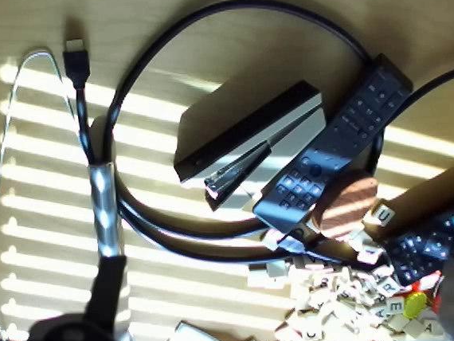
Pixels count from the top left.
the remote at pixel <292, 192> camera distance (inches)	21
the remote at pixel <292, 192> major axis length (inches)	7
